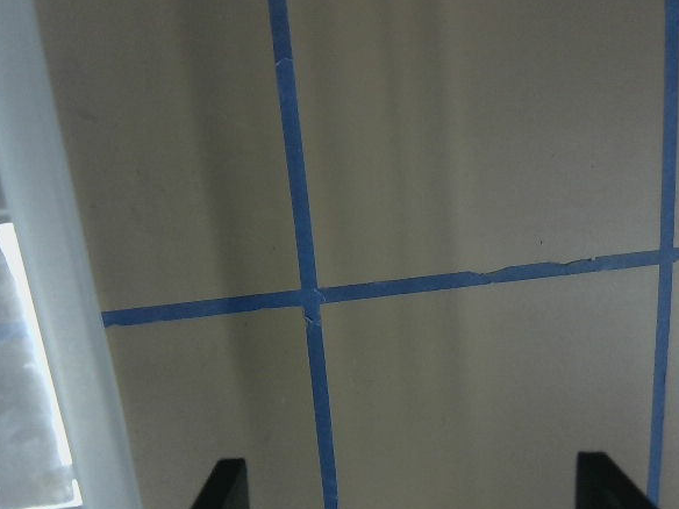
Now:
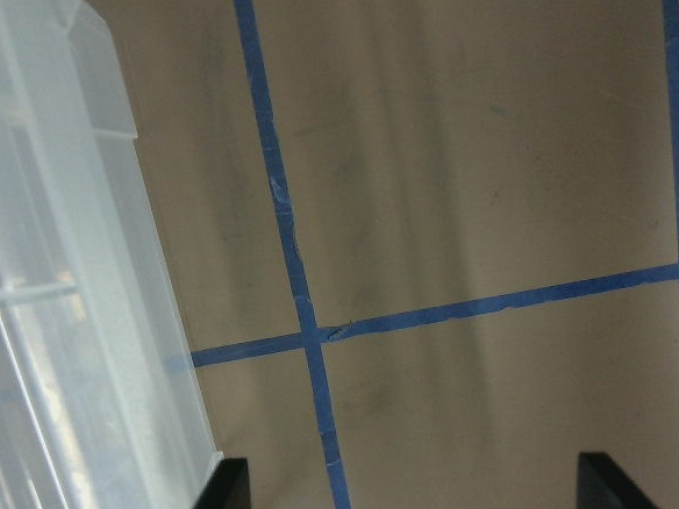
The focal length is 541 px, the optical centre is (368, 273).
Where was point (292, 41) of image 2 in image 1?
out of view
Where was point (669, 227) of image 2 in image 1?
[289, 253]
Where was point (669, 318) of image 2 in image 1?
[294, 345]
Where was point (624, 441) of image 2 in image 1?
[255, 465]
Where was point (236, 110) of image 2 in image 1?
out of view
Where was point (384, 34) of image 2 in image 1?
out of view
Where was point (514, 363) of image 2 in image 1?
[127, 382]
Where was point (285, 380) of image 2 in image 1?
out of view
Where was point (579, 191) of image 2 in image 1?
[188, 209]
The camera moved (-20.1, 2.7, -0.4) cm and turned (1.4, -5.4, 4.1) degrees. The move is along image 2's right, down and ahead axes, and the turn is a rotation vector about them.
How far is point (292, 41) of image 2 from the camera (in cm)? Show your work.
Match in image 1: out of view, so can't triangulate
Depth by eye ≈ 29.6 cm
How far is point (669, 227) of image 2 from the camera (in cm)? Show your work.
Match in image 1: (289, 253)
Lens distortion: small
Without the rotation = (289, 253) rotated by (-1.4, 5.4, -4.1) degrees = (340, 270)
Shift in x = 340 - 669 = -329 px
Pixels from centre = 340 - 368 = -28 px
Depth = (focal length × move right - pixels from centre × move ahead) / shift = (541 × (-20.1) - (-28) × (-0.4)) / (-329) = (-10874.1 - 11.2) / (-329) = -10885.3 / (-329) = 33.1 cm
